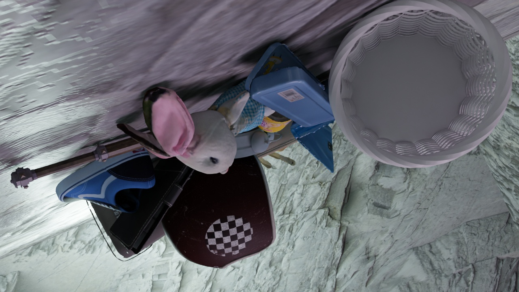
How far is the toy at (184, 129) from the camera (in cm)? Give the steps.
Edge pixels: (146, 92), (233, 161)
Physical size: about 13.8 cm
Apparent size = sqrt((233 - 146)^2 + (161 - 92)^2) = 111 px
Focal length: about 370 px
Depth = focal length * physical size / apparent size = 370 * 13.8 / 111 = 46.0 cm
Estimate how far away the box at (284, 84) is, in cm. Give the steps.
Edge pixels: (266, 50), (333, 120)
Physical size: about 12.4 cm
Apparent size = sqrt((333 - 266)^2 + (120 - 50)^2) = 97 px
Depth = focal length * physical size / apparent size = 370 * 12.4 / 97 = 47.3 cm
